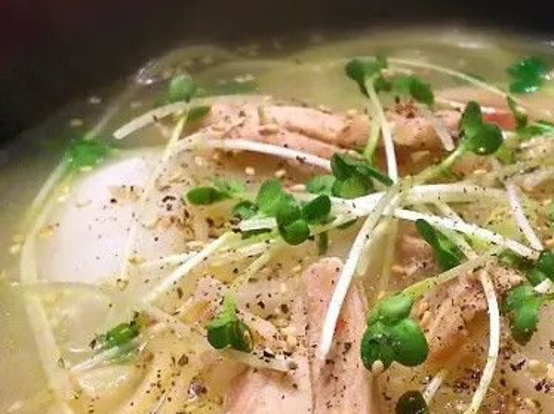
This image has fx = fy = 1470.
Query: What's the z-distance of the cooked meat slice at (317, 127) from the camera in cm? Number only.
Result: 25.5
Query: Give me the direct distance from the sliced chicken at (296, 405) to the cooked meat slice at (317, 127). Answer in cm. Number only.
Result: 6.9
